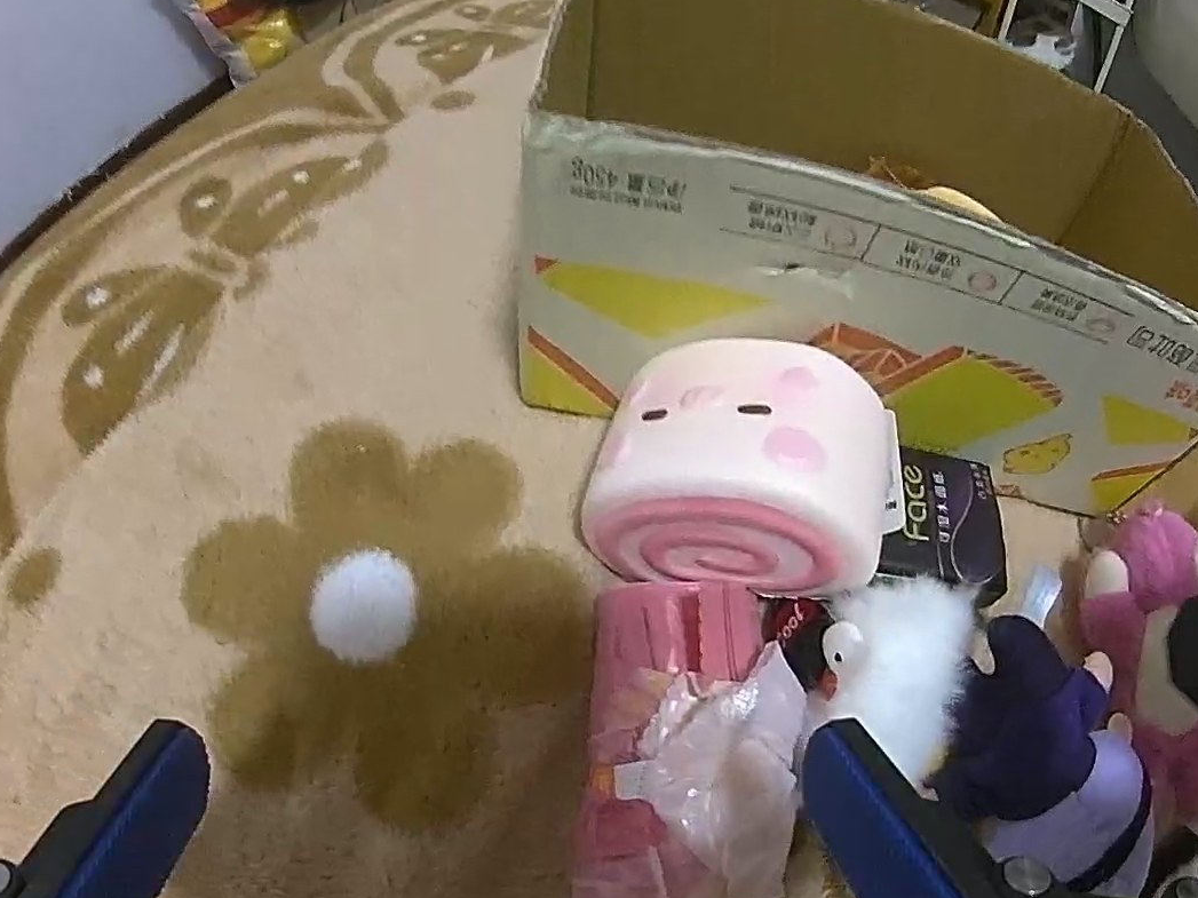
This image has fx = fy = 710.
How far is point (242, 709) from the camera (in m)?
0.176
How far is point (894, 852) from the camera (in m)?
0.074
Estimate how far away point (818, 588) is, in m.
0.163
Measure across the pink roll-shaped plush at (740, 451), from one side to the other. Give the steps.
True span ≈ 6.2 cm
Edge pixels: (727, 581), (753, 338)
Span in pixels = sqrt((753 - 727)^2 + (581 - 338)^2) = 244 px
